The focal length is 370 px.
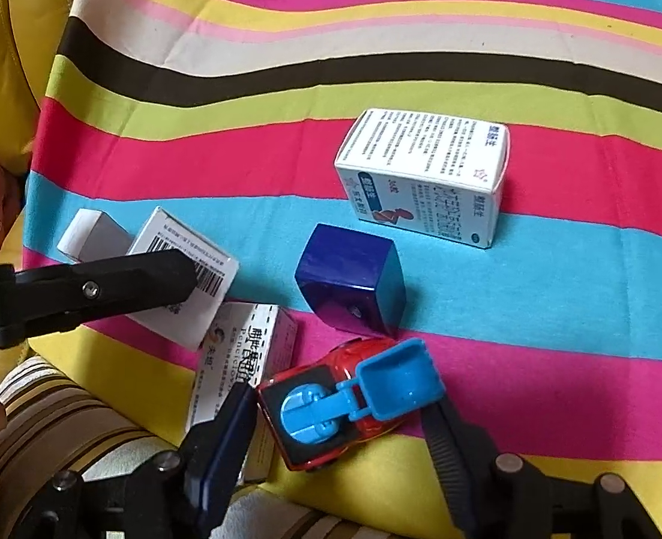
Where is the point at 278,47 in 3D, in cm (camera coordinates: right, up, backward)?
(-5.1, 21.6, -31.1)

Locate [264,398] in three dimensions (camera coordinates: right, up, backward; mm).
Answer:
(-21, -41, -112)

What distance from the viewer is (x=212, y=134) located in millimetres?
265

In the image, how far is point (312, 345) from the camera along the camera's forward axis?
0.159 m

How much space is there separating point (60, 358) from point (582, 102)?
0.400 meters

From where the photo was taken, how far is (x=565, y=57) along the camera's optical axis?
0.203m

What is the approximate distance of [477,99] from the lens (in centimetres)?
20.1

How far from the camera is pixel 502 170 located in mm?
125

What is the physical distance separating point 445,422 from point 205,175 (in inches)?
8.69

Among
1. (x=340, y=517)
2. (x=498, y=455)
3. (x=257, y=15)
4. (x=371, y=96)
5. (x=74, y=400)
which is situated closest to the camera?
(x=498, y=455)

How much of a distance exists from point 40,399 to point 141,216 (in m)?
0.148

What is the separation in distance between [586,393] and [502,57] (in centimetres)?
23.0

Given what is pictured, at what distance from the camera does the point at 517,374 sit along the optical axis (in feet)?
0.414

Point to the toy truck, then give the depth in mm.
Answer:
(346,407), 94 mm

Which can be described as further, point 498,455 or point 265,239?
point 265,239

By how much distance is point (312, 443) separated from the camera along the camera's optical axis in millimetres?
102

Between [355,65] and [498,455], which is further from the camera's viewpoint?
[355,65]

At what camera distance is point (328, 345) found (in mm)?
157
